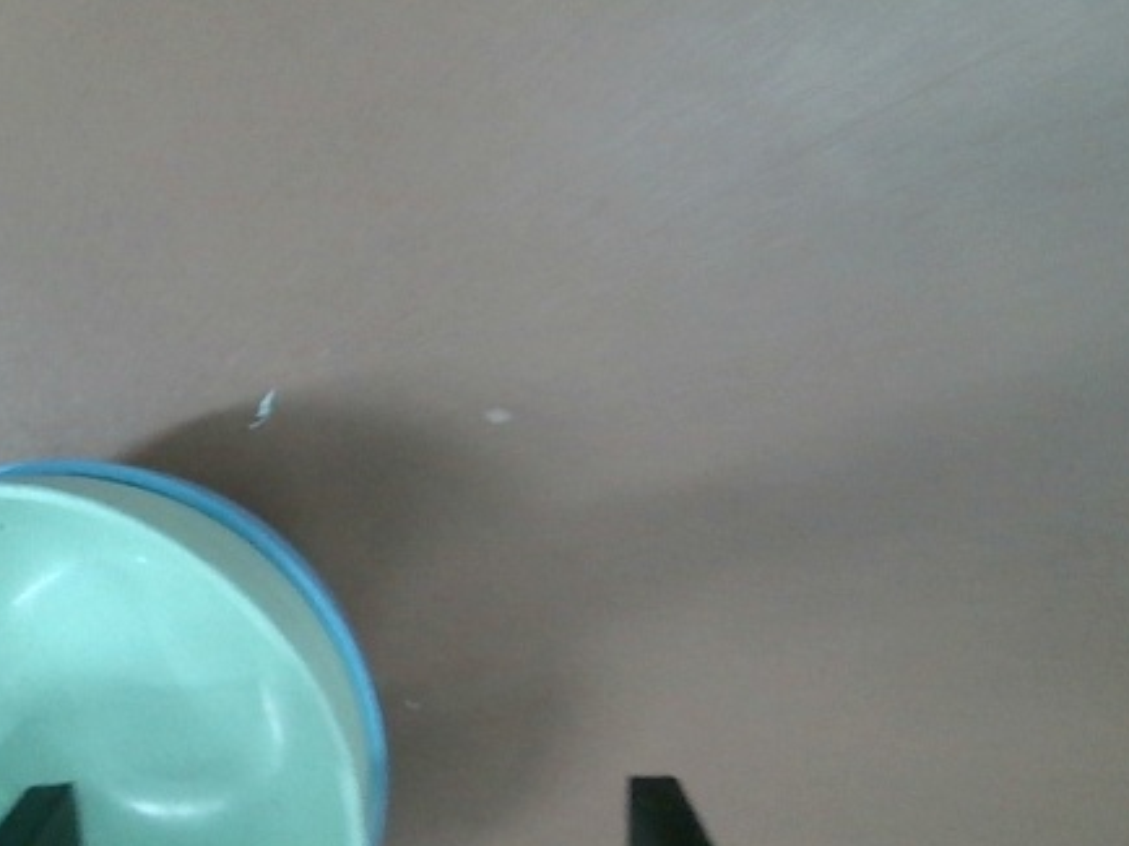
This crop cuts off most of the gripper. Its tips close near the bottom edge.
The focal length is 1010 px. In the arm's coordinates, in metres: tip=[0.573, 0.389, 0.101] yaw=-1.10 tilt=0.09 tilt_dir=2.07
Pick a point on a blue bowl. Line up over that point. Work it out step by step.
Blue bowl: at (326, 605)
Where the gripper would land: (414, 620)
Gap right in the image ≈ -0.015 m
Gap up in the image ≈ 0.018 m
Image right, in the arm's axes = (cos(yaw), sin(yaw)) = (cos(-1.10), sin(-1.10)) = (0.454, -0.891)
Image up, in the arm's axes = (-sin(yaw), cos(yaw)) = (0.891, 0.454)
Move = gap right · image right + gap up · image up = -0.015 · (0.454, -0.891) + 0.018 · (0.891, 0.454) = (0.009, 0.022) m
Target = tip + move = (0.573, 0.389) + (0.009, 0.022) = (0.582, 0.411) m
Distance to move = √(0.009² + 0.022²) = 0.024 m
Lined up before moving (within 0.02 m)? 0.024 ≥ 0.02, so no
